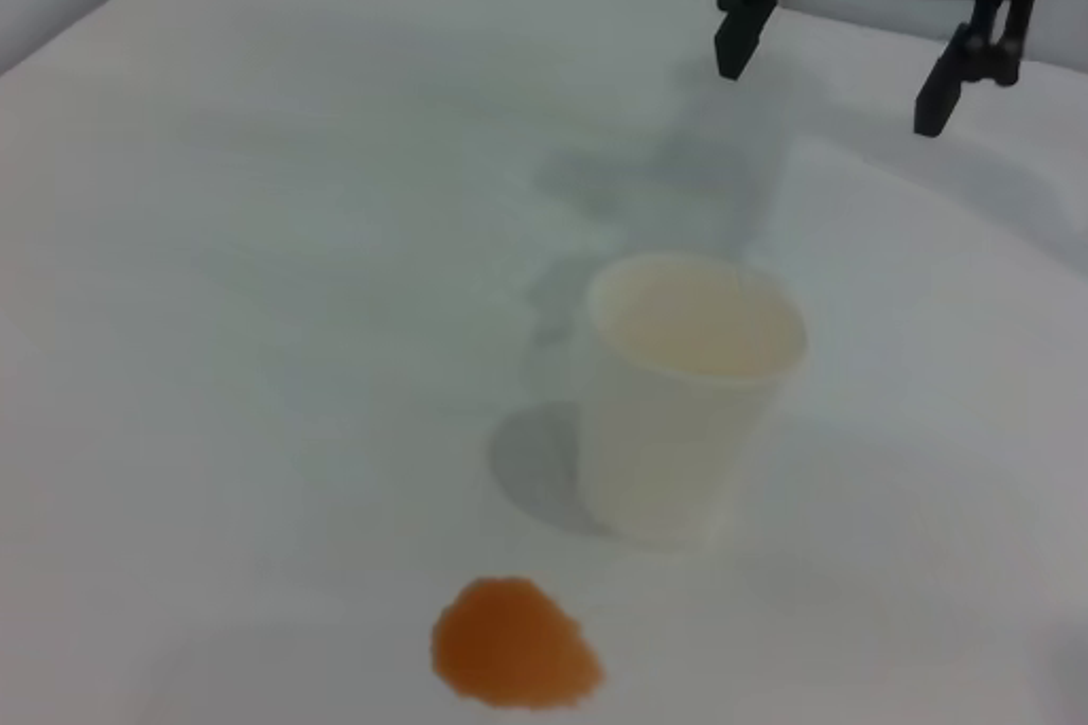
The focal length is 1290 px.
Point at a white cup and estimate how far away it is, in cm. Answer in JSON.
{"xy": [690, 342], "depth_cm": 44.8}
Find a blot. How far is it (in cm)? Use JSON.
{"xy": [507, 649], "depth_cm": 39.6}
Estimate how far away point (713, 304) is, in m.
0.441
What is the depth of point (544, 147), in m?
0.665
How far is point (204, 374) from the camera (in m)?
0.481
